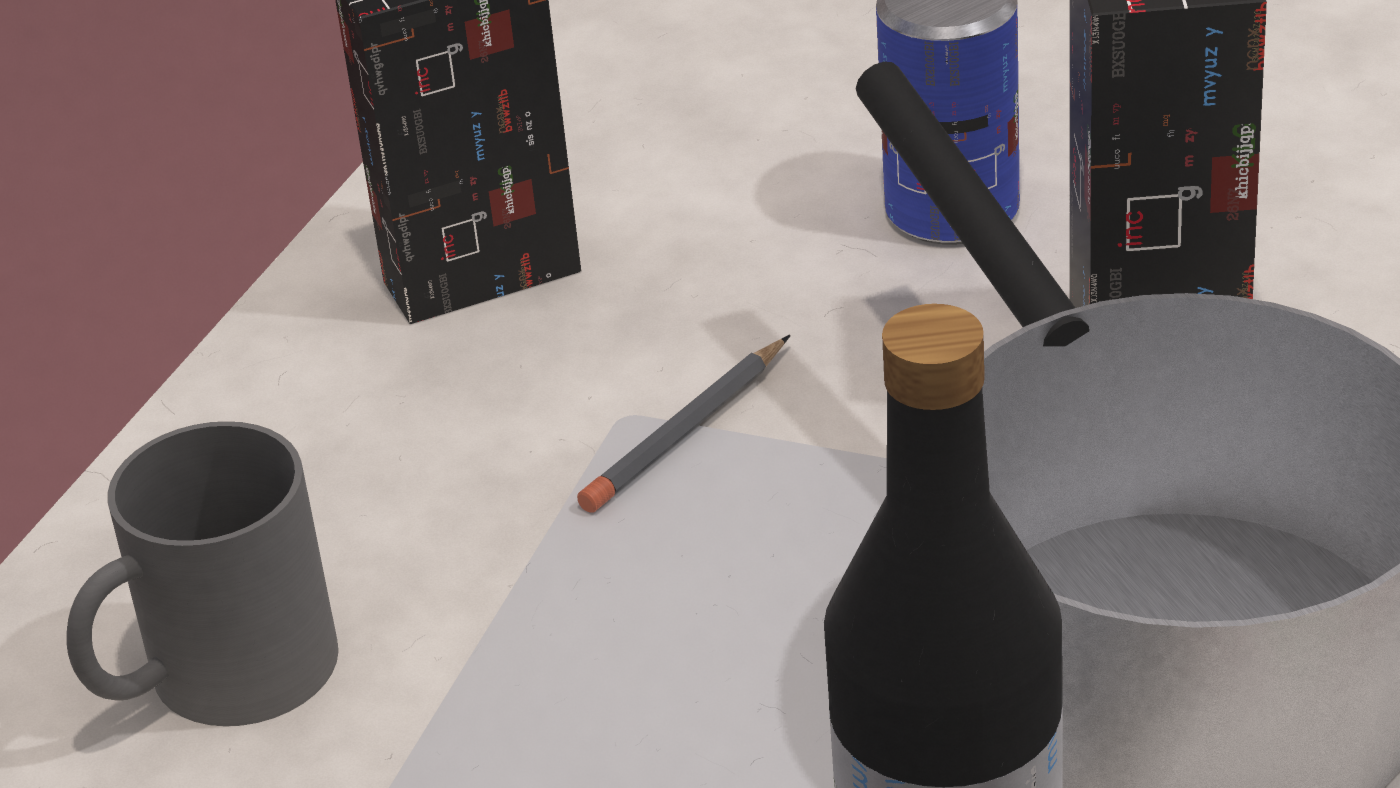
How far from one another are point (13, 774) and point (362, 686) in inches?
5.67

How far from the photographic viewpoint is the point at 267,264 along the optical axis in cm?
278.7

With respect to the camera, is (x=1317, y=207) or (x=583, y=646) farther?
(x=1317, y=207)

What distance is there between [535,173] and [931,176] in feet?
0.752

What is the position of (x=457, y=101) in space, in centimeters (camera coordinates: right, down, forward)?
(-11.1, -13.4, 136.8)

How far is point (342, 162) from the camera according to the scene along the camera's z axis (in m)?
2.917

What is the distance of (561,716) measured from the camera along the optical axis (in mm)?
1202

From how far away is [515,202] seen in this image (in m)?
1.412

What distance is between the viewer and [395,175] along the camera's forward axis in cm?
137.7

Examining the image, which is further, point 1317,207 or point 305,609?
point 1317,207

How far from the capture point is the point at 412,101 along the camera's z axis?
4.457ft

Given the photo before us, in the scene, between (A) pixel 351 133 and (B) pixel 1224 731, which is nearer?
(B) pixel 1224 731

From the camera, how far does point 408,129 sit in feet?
4.481

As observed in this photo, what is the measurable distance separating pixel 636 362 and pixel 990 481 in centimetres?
23.4

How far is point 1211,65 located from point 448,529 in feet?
1.255

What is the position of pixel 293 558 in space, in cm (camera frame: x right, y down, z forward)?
(-16.2, 6.5, 118.5)

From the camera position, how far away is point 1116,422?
123.6 centimetres
